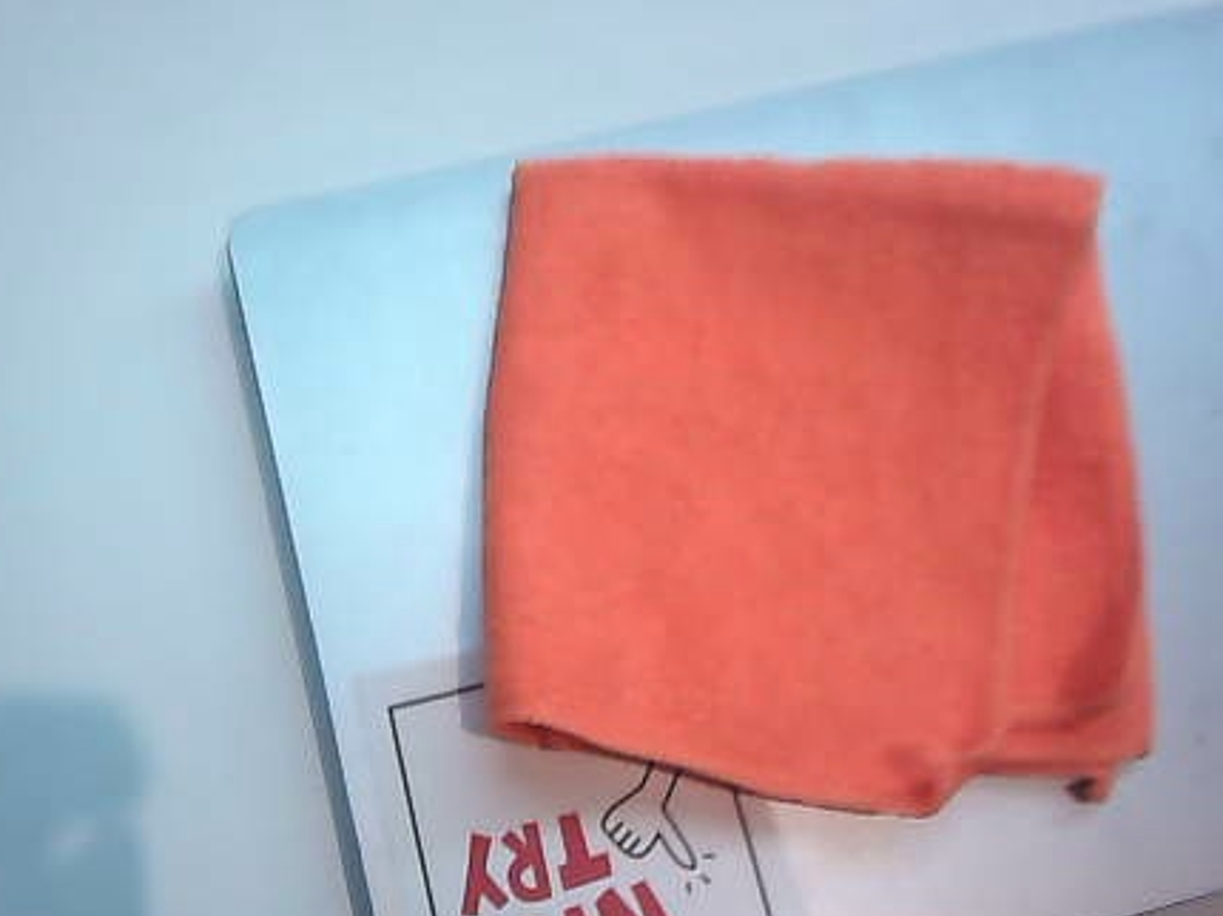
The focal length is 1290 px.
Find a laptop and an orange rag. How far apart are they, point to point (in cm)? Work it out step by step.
Laptop: pixel (362, 339), depth ~ 33.8 cm
Orange rag: pixel (814, 482), depth ~ 31.0 cm
Gap in the image plane ~ 11.6 cm
Depth gap = 33.8 - 31.0 = 2.8 cm
Total distance = sqrt(gap in the image plane**2 + depth gap**2) = sqrt(11.6**2 + 2.8**2) = 11.9 cm
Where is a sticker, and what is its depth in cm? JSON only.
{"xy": [573, 871], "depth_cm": 30.0}
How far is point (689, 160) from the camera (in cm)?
32.9
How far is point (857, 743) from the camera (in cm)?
28.7
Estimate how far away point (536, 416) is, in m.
0.310
